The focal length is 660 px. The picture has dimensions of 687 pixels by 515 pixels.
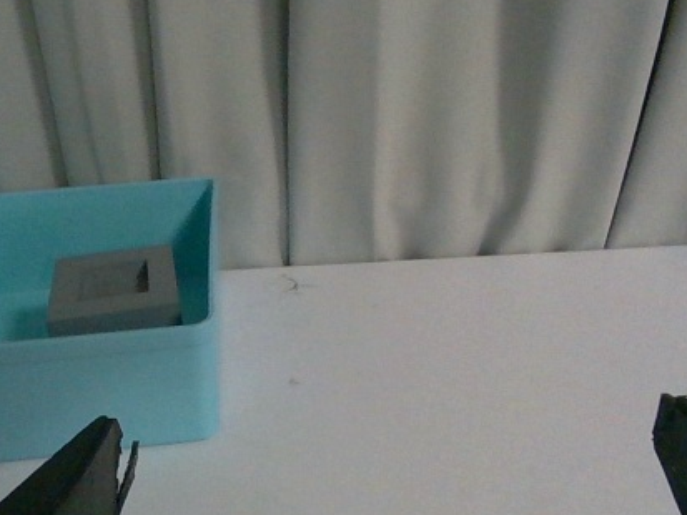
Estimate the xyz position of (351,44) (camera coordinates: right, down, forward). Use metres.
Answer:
(0.006, -0.170, 0.531)

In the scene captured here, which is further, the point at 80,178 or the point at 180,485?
the point at 80,178

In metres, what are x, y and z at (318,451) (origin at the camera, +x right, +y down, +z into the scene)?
(-0.017, 0.132, 0.448)

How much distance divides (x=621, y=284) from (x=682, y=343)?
0.090 m

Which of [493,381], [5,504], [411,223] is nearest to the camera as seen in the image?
[5,504]

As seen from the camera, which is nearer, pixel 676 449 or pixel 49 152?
pixel 676 449

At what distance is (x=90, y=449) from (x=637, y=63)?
0.583 metres

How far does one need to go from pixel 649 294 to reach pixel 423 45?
0.304 m

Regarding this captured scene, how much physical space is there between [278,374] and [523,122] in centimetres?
31.2

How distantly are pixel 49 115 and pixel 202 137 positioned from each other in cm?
13.5

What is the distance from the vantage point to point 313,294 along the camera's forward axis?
61.4 cm

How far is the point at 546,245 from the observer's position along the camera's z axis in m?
0.681

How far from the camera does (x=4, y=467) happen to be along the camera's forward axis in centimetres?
43.3

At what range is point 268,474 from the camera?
430 millimetres

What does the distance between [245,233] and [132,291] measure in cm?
18.2

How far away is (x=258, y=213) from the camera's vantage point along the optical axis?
0.627m

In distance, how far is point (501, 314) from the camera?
587 millimetres

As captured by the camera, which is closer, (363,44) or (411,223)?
(363,44)

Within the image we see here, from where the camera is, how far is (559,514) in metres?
0.405

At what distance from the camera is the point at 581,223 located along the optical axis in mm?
666

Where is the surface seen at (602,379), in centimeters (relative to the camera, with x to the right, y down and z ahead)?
(19.8, 9.4, 51.5)

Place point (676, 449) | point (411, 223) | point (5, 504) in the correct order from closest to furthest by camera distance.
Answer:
1. point (5, 504)
2. point (676, 449)
3. point (411, 223)

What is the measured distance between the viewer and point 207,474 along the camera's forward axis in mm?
429
